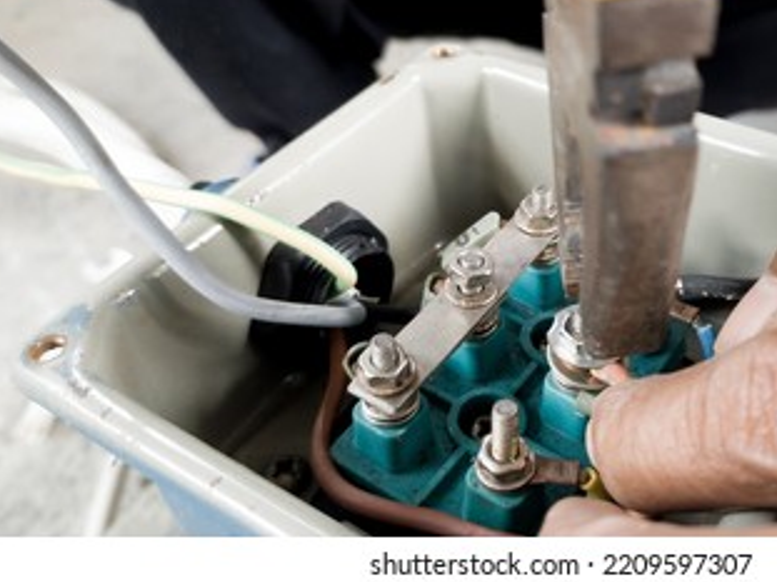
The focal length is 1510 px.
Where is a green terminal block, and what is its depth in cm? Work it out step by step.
Position in the image: (468, 410)
Edges: (376, 493), (670, 318)
Size in pixels = √((670 − 376)² + (493 − 318)²) = 342 px
Actual size ≈ 5.8 cm
Distance = focal length × actual size / size in pixels = 1510 × 5.8 / 342 = 25.6 cm
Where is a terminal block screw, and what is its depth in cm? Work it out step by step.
Position in the image: (505, 450)
Edges: (503, 490), (505, 398)
Size in pixels = √((505 − 503)² + (490 − 398)²) = 92 px
Actual size ≈ 1.5 cm
Distance = focal length × actual size / size in pixels = 1510 × 1.5 / 92 = 24.6 cm
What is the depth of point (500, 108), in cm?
29.2
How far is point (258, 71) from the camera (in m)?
0.356
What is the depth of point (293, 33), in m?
0.357
